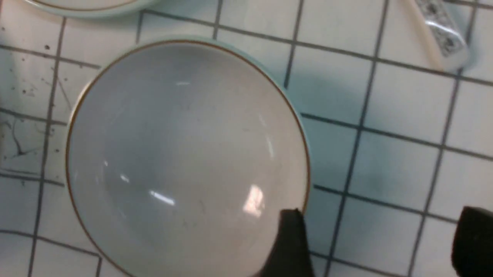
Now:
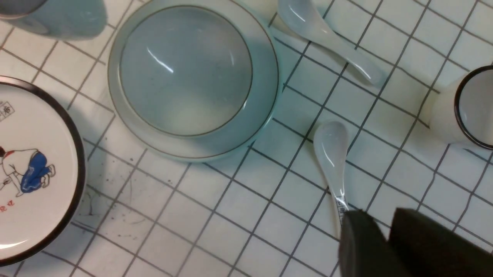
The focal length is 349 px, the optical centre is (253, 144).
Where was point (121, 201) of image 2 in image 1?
[59, 120]
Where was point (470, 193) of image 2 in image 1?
out of view
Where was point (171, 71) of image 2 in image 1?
out of view
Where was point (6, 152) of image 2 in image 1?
out of view
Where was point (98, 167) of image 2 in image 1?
[5, 77]
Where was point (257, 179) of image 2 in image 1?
[266, 10]
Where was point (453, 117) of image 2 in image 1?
out of view
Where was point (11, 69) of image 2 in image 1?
out of view
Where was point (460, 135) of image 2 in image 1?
out of view
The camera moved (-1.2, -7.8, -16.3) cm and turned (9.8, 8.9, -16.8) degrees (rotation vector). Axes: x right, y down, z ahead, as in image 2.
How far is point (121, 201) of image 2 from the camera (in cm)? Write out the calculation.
In image 1: (59, 120)
Lens distortion: small
Without the rotation = (59, 120) rotated by (-9.8, -8.9, 16.8) degrees = (-7, 111)
Shift in x = -7 - 121 = -128 px
Pixels from centre = -7 - 253 = -260 px
Depth = (focal length * move right - pixels from centre * move ahead) / shift = (349 * (-1.2) - (-260) * (-16.3)) / (-128) = (-418.8 - 4238) / (-128) = -4656.8 / (-128) = 36.4 cm
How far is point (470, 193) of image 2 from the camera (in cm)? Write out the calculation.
In image 1: out of view, so can't triangulate
Depth ≈ 38.3 cm
